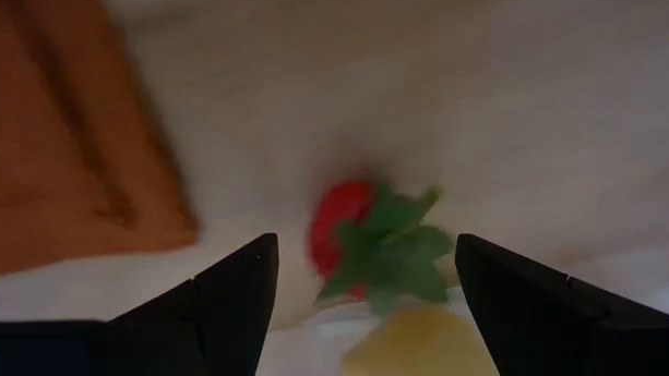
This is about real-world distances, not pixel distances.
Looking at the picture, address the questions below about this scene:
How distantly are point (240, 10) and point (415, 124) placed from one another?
52 mm

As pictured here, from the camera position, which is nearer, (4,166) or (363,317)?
(4,166)

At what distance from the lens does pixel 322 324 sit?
16.0 centimetres

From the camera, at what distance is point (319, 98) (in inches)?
3.51

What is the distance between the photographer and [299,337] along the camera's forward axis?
0.569ft

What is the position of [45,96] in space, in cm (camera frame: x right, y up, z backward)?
(-6.4, 2.0, -7.8)

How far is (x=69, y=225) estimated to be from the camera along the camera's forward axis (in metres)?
0.102

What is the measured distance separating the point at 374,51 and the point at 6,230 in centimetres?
11.2

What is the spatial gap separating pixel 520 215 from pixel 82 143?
13.8 cm

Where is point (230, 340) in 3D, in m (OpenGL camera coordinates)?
(-0.021, -0.031, -0.071)

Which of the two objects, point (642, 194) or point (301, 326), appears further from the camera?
point (301, 326)

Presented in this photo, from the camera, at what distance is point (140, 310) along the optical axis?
62 millimetres

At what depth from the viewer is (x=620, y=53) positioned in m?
0.089

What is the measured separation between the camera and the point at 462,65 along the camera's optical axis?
87 mm

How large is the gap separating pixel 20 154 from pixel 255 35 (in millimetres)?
65

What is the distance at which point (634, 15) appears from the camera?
0.271 ft

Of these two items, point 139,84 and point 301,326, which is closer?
point 139,84

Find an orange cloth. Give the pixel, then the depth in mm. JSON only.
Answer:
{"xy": [61, 146], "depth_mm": 86}
